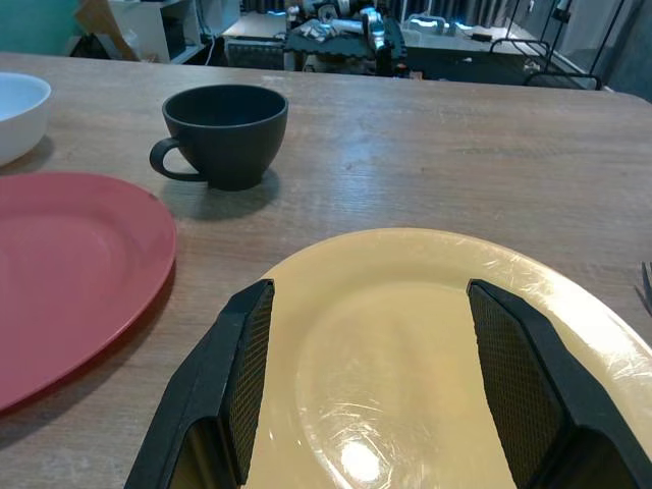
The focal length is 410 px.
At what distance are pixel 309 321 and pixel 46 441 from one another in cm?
11.8

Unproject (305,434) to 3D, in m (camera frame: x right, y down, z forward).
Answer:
(-0.008, 0.076, 0.160)

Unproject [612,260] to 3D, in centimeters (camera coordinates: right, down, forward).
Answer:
(18.5, 1.3, 26.6)

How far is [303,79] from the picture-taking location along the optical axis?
55.1 cm

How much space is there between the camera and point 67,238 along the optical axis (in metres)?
0.256

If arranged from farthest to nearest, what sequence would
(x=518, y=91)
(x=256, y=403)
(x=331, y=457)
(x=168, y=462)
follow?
(x=518, y=91) > (x=331, y=457) > (x=256, y=403) > (x=168, y=462)

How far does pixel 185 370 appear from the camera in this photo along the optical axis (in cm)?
7.2

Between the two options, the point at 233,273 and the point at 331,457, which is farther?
the point at 233,273

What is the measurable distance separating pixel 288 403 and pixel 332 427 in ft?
0.066

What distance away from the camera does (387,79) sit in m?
0.565

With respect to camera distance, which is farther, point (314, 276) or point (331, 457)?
point (314, 276)

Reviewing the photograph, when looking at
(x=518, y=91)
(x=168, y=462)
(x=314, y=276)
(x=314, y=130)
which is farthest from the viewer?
(x=518, y=91)

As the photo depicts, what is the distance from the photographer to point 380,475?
154 mm

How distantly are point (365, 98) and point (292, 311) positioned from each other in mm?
368

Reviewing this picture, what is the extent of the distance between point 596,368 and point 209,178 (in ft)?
0.879

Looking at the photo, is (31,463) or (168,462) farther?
(31,463)

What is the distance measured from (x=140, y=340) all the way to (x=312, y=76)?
1.487ft

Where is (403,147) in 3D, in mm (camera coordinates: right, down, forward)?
(74, -89, 398)

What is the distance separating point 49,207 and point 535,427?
310mm

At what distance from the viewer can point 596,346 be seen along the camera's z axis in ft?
0.651

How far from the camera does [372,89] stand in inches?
20.95

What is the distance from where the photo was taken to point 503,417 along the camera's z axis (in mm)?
83

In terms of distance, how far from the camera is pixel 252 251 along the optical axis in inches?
10.37
